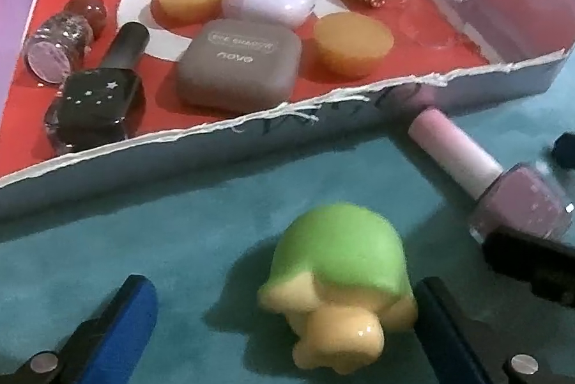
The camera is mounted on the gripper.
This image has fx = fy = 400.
Question: To crop away whatever lies beyond the black nail polish bottle at pixel 98,105, on the side opposite the green turtle toy at pixel 340,278, which edge of the image would you trim, right or left?
Answer: left

Question: Pushing the green turtle toy at pixel 340,278 away from the black nail polish bottle at pixel 98,105: left or right, camera view?
Answer: right

Question: Printing this photo line by line beginning at the top, would the black nail polish bottle at pixel 98,105 start printing later than the green turtle toy at pixel 340,278?
Answer: no

